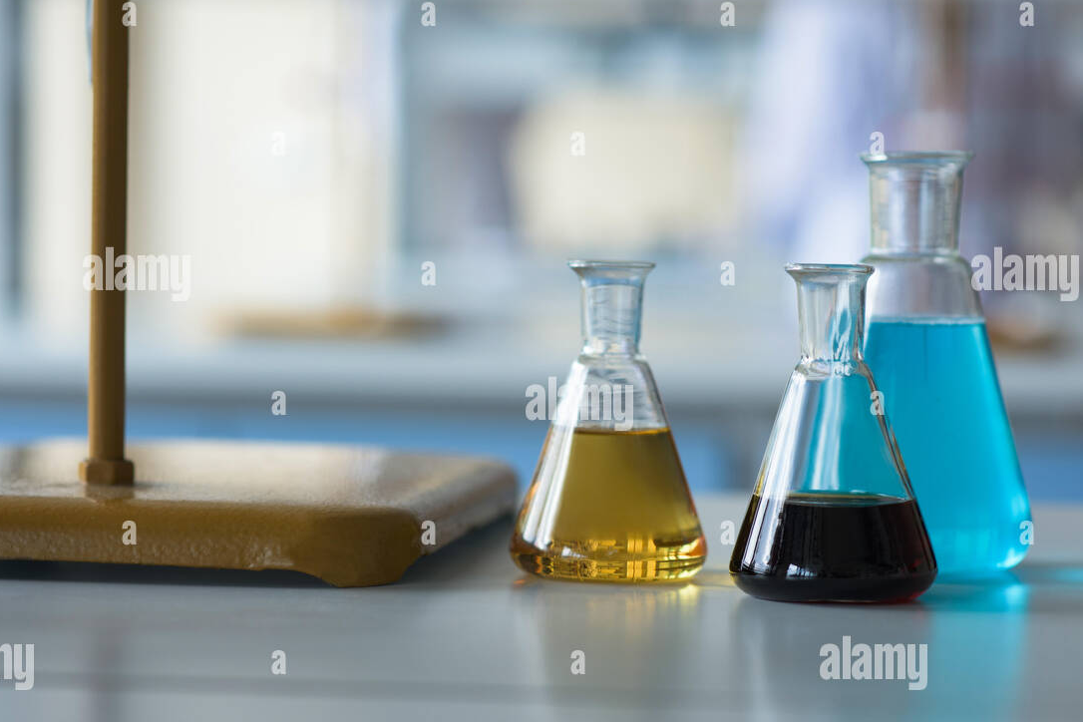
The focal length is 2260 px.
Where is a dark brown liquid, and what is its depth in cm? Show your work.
Pixel: (833, 550)
Edges: (734, 550), (933, 552)
Apparent size = √((933 - 734)² + (552 - 550)²) = 199 px
Actual size ≈ 7.1 cm
Depth = focal length × actual size / apparent size = 2260 × 7.1 / 199 = 80.6 cm
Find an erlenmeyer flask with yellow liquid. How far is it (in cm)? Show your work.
Pixel: (609, 456)
Edges: (609, 261), (609, 580)
Apparent size = 580 - 261 = 319 px
Actual size ≈ 12.0 cm
Depth = focal length × actual size / apparent size = 2260 × 12.0 / 319 = 85.0 cm
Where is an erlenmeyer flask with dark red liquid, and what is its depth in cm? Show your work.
Pixel: (833, 470)
Edges: (830, 265), (835, 599)
Apparent size = √((835 - 830)² + (599 - 265)²) = 334 px
Actual size ≈ 12.0 cm
Depth = focal length × actual size / apparent size = 2260 × 12.0 / 334 = 81.2 cm
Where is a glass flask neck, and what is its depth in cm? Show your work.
Pixel: (915, 201)
Edges: (906, 253), (923, 153)
Apparent size = √((923 - 906)² + (253 - 153)²) = 101 px
Actual size ≈ 3.9 cm
Depth = focal length × actual size / apparent size = 2260 × 3.9 / 101 = 87.3 cm
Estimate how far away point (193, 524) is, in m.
0.834
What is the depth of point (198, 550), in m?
0.833
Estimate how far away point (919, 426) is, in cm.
85.4
